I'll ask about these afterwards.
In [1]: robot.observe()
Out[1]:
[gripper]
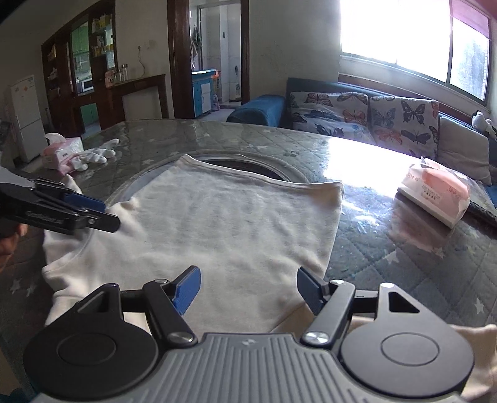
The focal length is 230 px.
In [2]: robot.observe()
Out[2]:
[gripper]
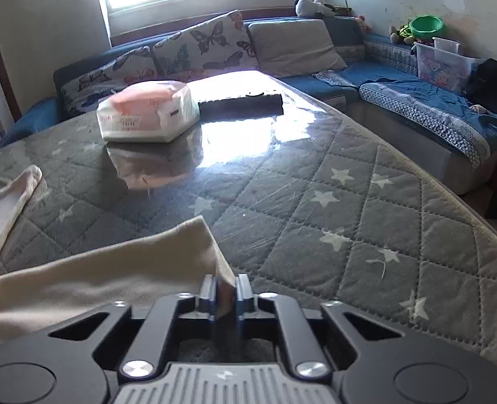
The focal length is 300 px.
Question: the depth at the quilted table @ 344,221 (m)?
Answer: About 0.21 meters.

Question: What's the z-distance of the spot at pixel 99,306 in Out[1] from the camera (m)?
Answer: About 0.07 meters.

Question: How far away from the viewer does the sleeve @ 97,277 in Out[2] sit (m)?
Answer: About 0.18 meters.

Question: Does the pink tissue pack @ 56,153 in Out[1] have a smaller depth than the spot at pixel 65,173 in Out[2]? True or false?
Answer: False.

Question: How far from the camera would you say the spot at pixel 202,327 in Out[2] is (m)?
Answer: About 0.09 meters.

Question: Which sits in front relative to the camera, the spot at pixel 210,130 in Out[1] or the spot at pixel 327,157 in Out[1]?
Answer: The spot at pixel 327,157 in Out[1].

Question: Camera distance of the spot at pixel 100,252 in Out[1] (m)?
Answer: About 0.22 meters.

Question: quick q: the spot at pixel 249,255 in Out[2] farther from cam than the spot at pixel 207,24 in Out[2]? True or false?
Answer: False.

